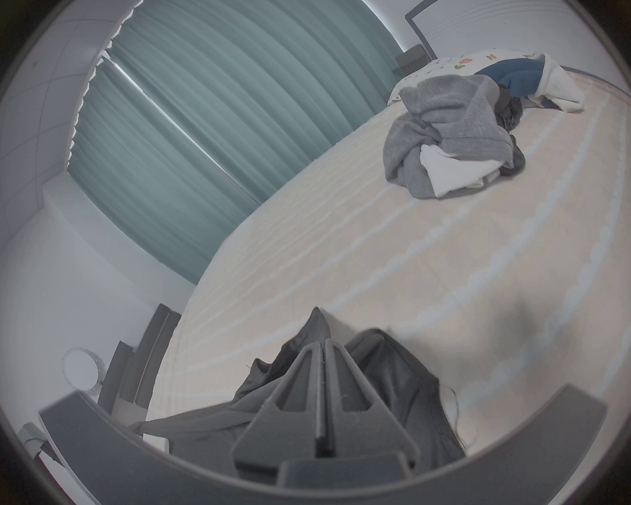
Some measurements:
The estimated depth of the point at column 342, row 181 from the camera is 475 millimeters.
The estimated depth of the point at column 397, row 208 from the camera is 257 millimeters.
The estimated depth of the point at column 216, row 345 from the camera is 369 millimeters.
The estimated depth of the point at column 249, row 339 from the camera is 298 millimeters.
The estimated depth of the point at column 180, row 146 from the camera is 1147 millimeters.
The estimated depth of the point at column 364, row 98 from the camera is 1022 millimeters.
